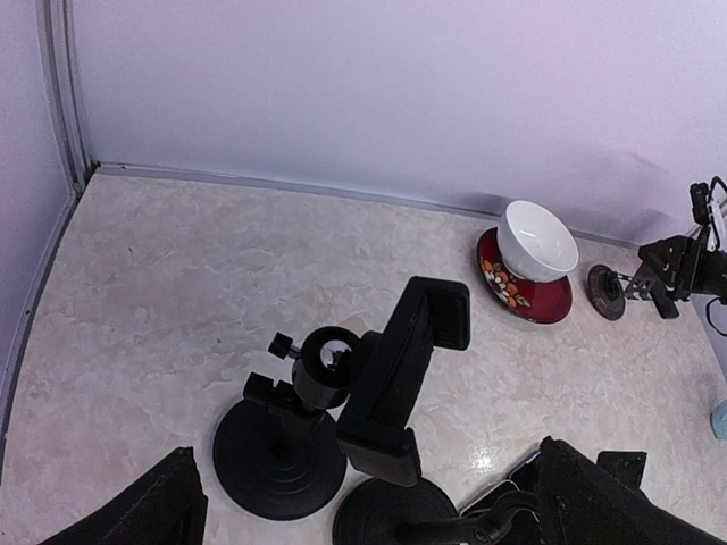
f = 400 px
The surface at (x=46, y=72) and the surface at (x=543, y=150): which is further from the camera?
surface at (x=543, y=150)
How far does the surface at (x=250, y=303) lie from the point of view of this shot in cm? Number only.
38.9
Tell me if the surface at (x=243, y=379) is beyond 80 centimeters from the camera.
no
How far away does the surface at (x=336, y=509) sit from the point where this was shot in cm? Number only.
29.5
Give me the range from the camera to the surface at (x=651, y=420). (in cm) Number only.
44.7
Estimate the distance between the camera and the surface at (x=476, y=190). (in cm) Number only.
57.9
